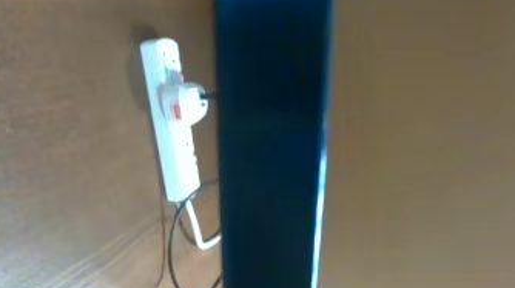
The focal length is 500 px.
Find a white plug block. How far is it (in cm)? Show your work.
Location: (176, 102)
Endpoints: (166, 39), (192, 191)
Span in pixels = sqrt((192 - 166)**2 + (191 - 39)**2) = 154 px
True span ~ 19.7 cm
Depth = focal length * true span / span in pixels = 500 * 19.7 / 154 = 64.0 cm
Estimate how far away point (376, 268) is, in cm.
102.3
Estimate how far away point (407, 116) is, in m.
0.920
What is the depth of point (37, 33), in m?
0.444
